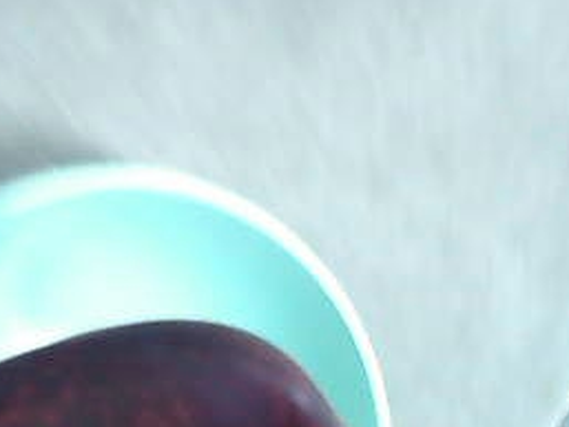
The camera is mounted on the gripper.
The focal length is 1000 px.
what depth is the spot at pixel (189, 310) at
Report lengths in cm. The spot at pixel (189, 310) sits about 26.5cm away.
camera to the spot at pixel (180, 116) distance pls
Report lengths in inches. About 11.2in.
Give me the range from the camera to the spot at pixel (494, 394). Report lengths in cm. Its depth is about 31.0cm.
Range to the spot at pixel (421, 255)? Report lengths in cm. About 31.0cm from the camera.
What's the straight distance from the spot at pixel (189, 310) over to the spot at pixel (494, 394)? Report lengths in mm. About 103mm apart.
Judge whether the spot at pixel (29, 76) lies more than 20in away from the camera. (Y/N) N
